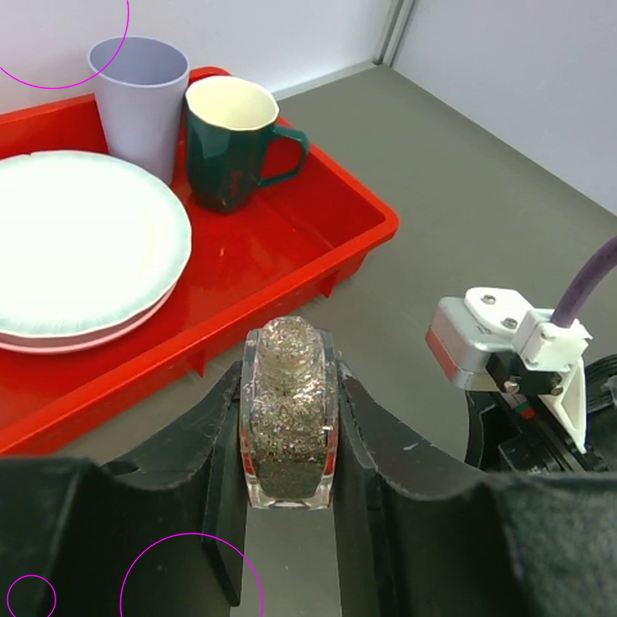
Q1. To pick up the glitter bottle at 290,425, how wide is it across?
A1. 0.021 meters

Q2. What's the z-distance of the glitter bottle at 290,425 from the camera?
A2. 0.103 meters

